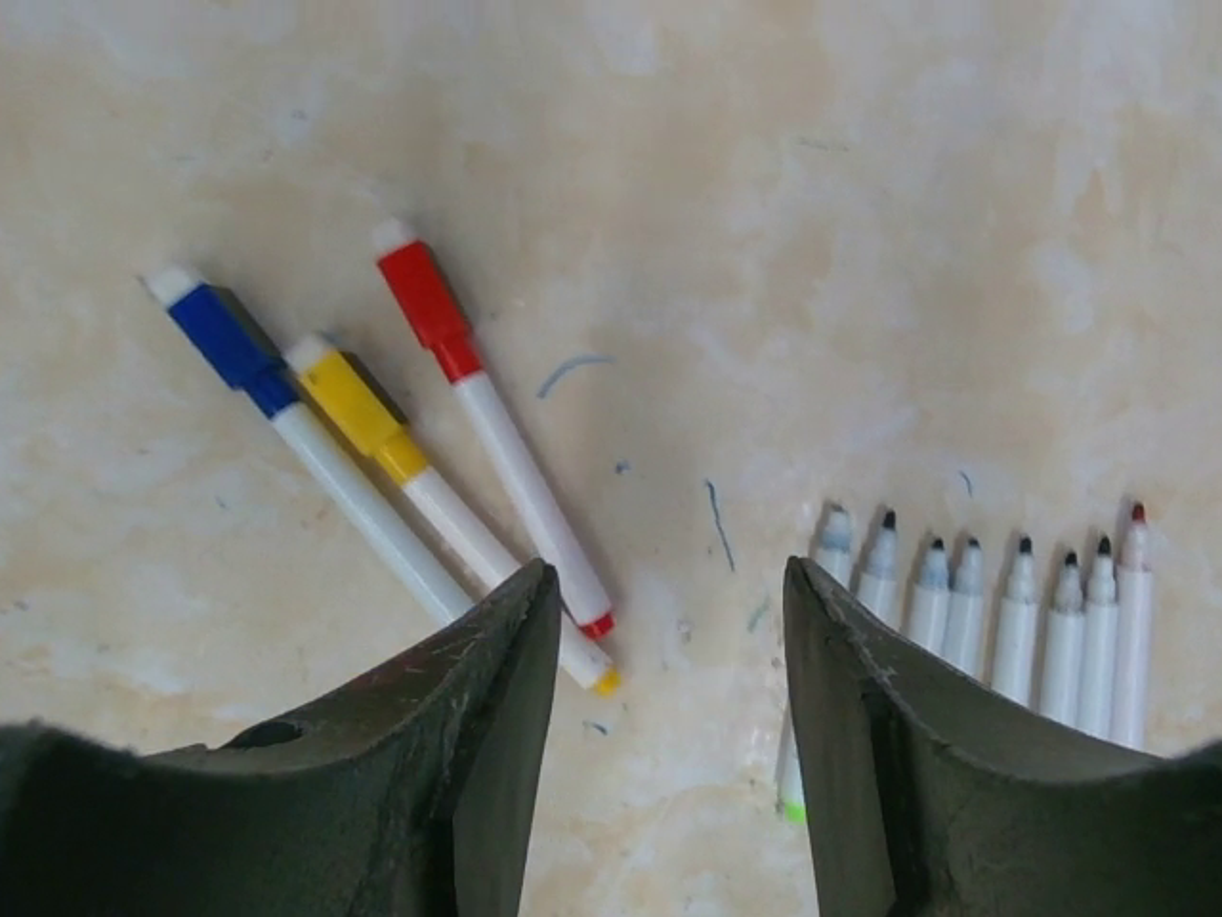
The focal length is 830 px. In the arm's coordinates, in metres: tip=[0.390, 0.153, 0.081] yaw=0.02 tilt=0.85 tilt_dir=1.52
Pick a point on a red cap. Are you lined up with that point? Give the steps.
Red cap: at (409, 268)
Going straight down, the gripper lands at: (658, 537)
Gap right in the picture: about -0.059 m
Gap up in the picture: about 0.065 m
Picture right, in the arm's axes = (cos(yaw), sin(yaw)) = (cos(0.02), sin(0.02)) = (1.000, 0.020)
Picture up, in the arm's axes = (-sin(yaw), cos(yaw)) = (-0.020, 1.000)
Move = gap right * picture right + gap up * picture up = -0.059 * (1.000, 0.020) + 0.065 * (-0.020, 1.000) = (-0.060, 0.064) m
Target = tip + move = (0.390, 0.153) + (-0.060, 0.064) = (0.330, 0.217) m
Distance to move = sqrt((-0.060)^2 + 0.064^2) = 0.088 m
Lined up (within 0.02 m)? 0.088 >= 0.02, so no
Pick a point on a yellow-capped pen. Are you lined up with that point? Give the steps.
Yellow-capped pen: at (346, 396)
Going straight down, the gripper lands at: (658, 537)
Gap right in the picture: about -0.073 m
Gap up in the picture: about 0.035 m
Picture right, in the arm's axes = (cos(yaw), sin(yaw)) = (cos(0.02), sin(0.02)) = (1.000, 0.020)
Picture up, in the arm's axes = (-sin(yaw), cos(yaw)) = (-0.020, 1.000)
Move = gap right * picture right + gap up * picture up = -0.073 * (1.000, 0.020) + 0.035 * (-0.020, 1.000) = (-0.074, 0.034) m
Target = tip + move = (0.390, 0.153) + (-0.074, 0.034) = (0.316, 0.187) m
Distance to move = sqrt((-0.074)^2 + 0.034^2) = 0.081 m
Lined up (within 0.02 m)? 0.081 >= 0.02, so no
